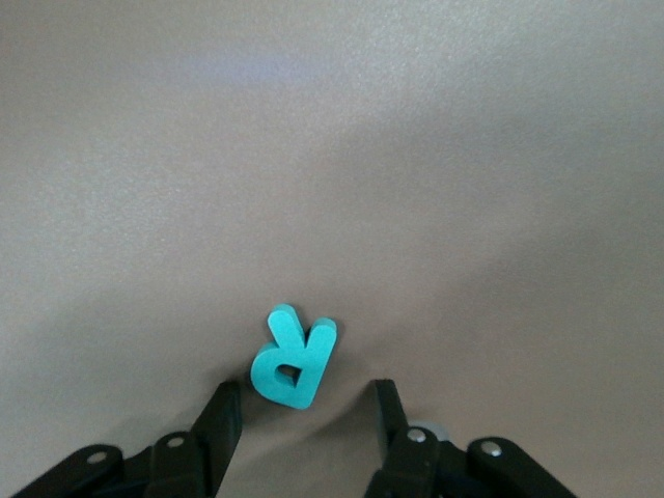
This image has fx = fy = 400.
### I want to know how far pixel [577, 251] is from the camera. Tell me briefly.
Estimated at 15.1 cm.

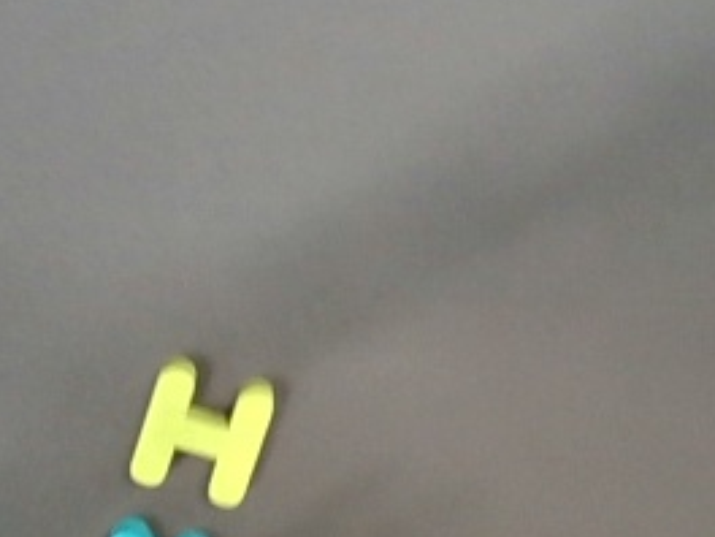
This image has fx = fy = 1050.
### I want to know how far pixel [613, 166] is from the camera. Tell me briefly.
Estimated at 26.2 cm.

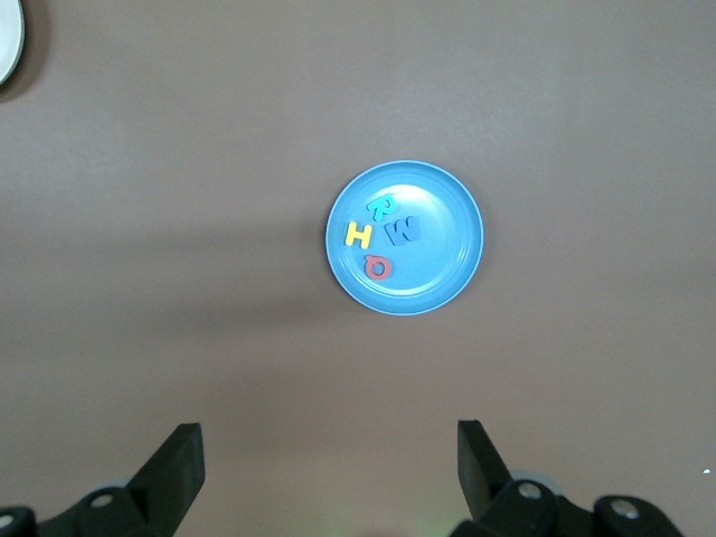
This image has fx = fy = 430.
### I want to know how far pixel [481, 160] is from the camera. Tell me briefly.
Estimated at 54.3 cm.

